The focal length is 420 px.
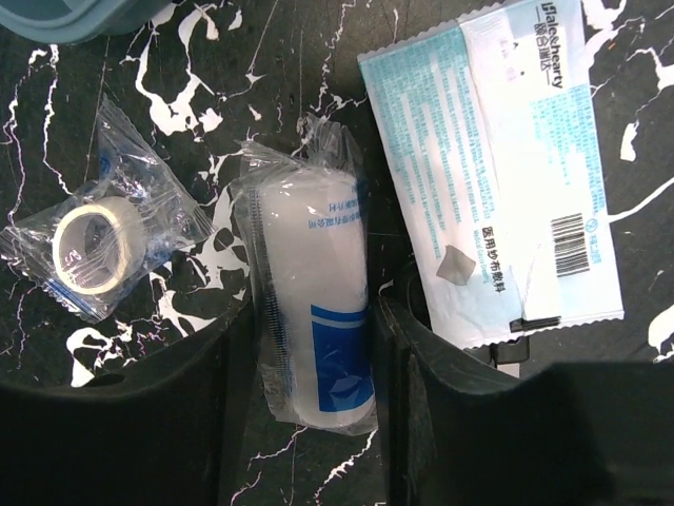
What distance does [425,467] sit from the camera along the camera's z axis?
0.227 ft

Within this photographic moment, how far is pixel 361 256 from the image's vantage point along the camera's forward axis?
0.12m

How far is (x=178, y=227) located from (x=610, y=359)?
0.16 meters

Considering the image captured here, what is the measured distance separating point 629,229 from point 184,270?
0.15 metres

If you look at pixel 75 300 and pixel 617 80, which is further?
pixel 75 300

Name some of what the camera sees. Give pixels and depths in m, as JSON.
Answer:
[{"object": "wrapped roll", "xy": [316, 264], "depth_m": 0.113}]

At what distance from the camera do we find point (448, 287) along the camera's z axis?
0.442 feet

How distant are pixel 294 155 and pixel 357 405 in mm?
83

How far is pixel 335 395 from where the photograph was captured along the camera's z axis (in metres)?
0.13

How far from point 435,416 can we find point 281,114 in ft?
0.34

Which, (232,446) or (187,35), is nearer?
(232,446)

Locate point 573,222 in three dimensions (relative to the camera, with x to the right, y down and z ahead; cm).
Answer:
(7.0, -1.0, 12.3)

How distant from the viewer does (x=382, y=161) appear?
0.13 meters

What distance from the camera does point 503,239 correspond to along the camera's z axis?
12.7 cm

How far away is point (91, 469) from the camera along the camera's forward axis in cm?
4.8

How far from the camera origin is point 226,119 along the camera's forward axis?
0.13 meters

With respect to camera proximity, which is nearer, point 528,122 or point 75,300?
point 528,122

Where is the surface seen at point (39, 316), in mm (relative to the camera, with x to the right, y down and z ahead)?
(-127, 26, 175)
